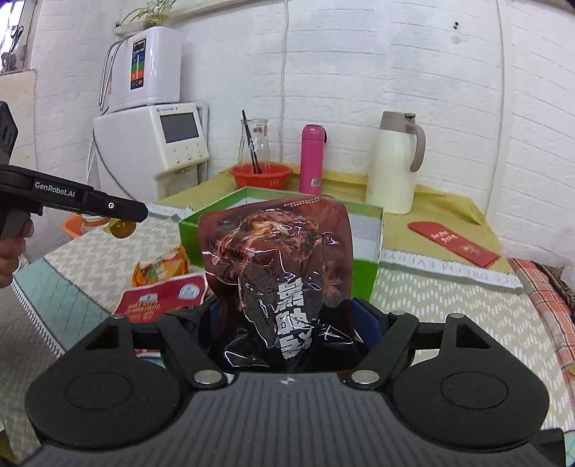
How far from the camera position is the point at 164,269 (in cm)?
34.5

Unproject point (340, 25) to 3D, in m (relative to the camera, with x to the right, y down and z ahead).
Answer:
(0.154, -0.620, 0.609)

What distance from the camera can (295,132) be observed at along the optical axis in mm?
800

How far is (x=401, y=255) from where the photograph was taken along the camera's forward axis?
0.443m

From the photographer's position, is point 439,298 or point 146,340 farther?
point 439,298

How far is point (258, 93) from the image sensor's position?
0.791 m

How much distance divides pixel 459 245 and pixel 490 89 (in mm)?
484

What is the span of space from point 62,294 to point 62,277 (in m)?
0.052

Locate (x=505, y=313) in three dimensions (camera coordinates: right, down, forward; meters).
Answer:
(0.318, 0.117, 0.283)

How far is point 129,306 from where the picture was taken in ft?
0.934

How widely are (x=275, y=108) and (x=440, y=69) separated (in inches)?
20.71

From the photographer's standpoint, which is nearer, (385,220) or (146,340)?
(146,340)

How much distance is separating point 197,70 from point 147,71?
0.727 feet

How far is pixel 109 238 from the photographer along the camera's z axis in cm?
46.2

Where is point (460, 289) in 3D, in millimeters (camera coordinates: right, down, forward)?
(267, 86, 349)

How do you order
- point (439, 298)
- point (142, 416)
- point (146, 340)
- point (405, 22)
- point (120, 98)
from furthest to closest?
point (120, 98) > point (405, 22) > point (439, 298) > point (146, 340) > point (142, 416)

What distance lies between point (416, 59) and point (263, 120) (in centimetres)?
47.8

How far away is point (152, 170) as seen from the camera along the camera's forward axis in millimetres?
764

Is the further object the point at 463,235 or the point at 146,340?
the point at 463,235

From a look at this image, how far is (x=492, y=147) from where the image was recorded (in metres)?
0.577

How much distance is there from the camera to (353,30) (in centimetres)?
60.4

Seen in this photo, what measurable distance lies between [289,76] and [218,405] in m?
0.866

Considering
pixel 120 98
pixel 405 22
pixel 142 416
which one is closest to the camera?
pixel 142 416
